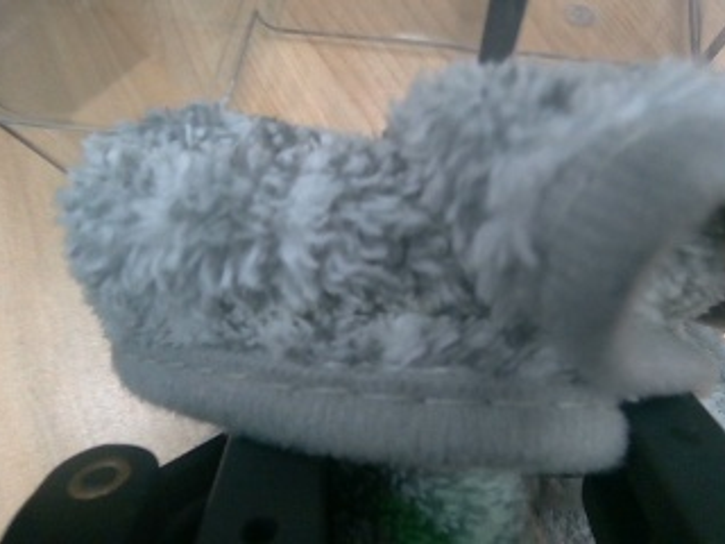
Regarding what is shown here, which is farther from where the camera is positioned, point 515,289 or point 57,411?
point 57,411

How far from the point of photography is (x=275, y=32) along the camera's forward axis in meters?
0.190

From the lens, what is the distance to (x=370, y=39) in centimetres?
18.6

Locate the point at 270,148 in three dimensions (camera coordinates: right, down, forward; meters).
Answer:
(-0.013, -0.018, 0.071)

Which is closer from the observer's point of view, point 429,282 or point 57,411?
point 429,282

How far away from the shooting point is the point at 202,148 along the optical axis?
0.073 meters

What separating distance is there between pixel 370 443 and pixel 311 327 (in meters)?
0.017

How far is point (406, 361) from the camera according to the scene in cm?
6.3

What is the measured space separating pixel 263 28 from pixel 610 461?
18.9 centimetres

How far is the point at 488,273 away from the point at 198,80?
0.532 feet

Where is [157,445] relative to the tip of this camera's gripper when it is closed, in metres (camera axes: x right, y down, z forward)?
(-0.075, 0.044, 0.034)

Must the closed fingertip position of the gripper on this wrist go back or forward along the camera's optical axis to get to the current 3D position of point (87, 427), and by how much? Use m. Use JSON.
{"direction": "forward", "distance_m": 0.038}

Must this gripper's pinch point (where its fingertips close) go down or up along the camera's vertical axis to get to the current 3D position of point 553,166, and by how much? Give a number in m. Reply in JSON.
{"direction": "up", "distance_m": 0.020}

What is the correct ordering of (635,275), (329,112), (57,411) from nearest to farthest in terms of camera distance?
(635,275) → (57,411) → (329,112)

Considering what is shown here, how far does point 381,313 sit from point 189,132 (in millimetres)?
40

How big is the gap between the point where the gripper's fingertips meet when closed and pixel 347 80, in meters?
0.105

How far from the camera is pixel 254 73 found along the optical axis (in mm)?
185

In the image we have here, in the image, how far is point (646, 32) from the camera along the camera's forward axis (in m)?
0.176

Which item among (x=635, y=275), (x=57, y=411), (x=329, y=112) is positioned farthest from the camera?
(x=329, y=112)

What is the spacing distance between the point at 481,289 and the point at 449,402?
1.5 centimetres

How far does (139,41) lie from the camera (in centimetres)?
19.5

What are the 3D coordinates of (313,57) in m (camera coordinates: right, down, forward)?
(-0.018, -0.080, 0.185)

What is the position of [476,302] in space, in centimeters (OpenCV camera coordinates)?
(1.5, 0.4, 6.4)

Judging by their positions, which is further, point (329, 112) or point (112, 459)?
point (329, 112)

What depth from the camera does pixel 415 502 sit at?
0.065m

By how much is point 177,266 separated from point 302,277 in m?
0.018

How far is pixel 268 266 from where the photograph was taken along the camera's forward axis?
6.7 cm
